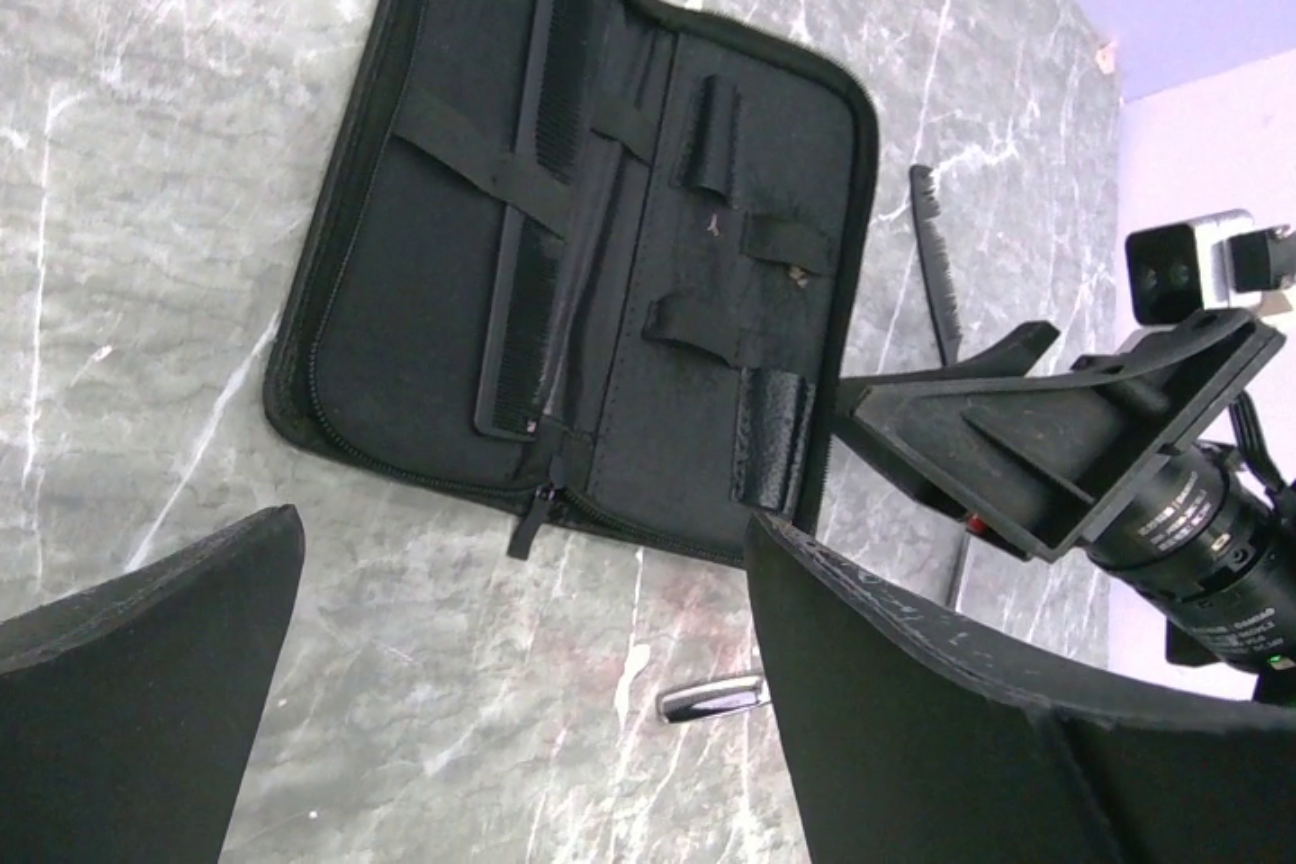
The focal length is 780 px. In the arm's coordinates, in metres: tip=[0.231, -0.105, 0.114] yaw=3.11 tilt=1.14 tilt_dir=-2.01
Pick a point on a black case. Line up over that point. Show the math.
Black case: at (562, 333)
Where the gripper would land: (301, 521)
Gap right in the image ≈ 0.088 m
Gap up in the image ≈ 0.068 m
Image right, in the arm's axes = (cos(yaw), sin(yaw)) = (cos(3.11), sin(3.11)) = (-1.000, 0.032)
Image up, in the arm's axes = (-sin(yaw), cos(yaw)) = (-0.032, -1.000)
Move = gap right × image right + gap up × image up = 0.088 × (-1.000, 0.032) + 0.068 × (-0.032, -1.000) = (-0.090, -0.065) m
New position = tip + move = (0.231, -0.105) + (-0.090, -0.065) = (0.141, -0.170) m
Distance to move = √((-0.090)² + (-0.065)²) = 0.111 m
Lined up to begin with (within 0.02 m)? 0.111 ≥ 0.02, so no
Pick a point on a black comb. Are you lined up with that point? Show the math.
Black comb: at (551, 117)
Where the gripper would land: (301, 521)
Gap right in the image ≈ 0.079 m
Gap up in the image ≈ 0.145 m
Image right, in the arm's axes = (cos(yaw), sin(yaw)) = (cos(3.11), sin(3.11)) = (-1.000, 0.032)
Image up, in the arm's axes = (-sin(yaw), cos(yaw)) = (-0.032, -1.000)
Move = gap right × image right + gap up × image up = 0.079 × (-1.000, 0.032) + 0.145 × (-0.032, -1.000) = (-0.084, -0.142) m
New position = tip + move = (0.231, -0.105) + (-0.084, -0.142) = (0.147, -0.247) m
Distance to move = √((-0.084)² + (-0.142)²) = 0.165 m
Lined up (within 0.02 m)? 0.165 ≥ 0.02, so no
